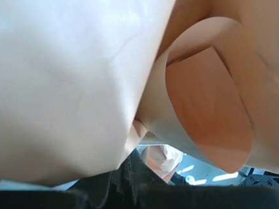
Measured from the camera, point x=228, y=128 is 12.2 centimetres away.
The direct distance between point x=79, y=164 and point x=201, y=63 works out to 7.5 centimetres.
Between point x=201, y=63 and point x=106, y=178, the greater distance from the camera belongs to point x=201, y=63.
Measured from the camera, point x=169, y=201 is 3.3 centimetres away.
